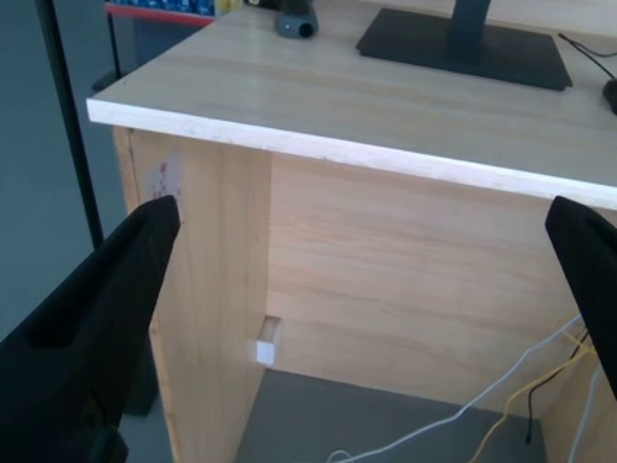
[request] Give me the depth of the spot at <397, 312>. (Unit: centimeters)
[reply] 103.9 cm
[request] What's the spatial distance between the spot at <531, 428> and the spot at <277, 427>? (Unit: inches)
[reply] 23.9 in
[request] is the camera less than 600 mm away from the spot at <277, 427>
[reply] No
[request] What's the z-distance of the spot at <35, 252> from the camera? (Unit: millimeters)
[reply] 1603 mm
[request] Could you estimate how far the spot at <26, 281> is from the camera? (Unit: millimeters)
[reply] 1523 mm
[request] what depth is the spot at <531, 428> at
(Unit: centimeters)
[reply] 112.1 cm
